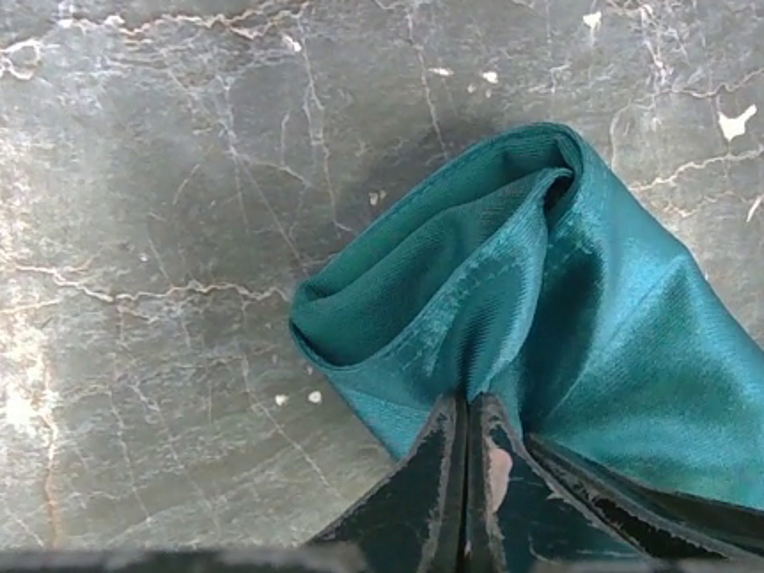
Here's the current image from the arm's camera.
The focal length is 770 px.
Along the direction of approach, how far does the fabric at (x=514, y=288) lie ahead of the tips? -> 0.7 inches.
Tell me the sideways offset of the fabric relative to the end effector. -> Right: 0.4 inches.
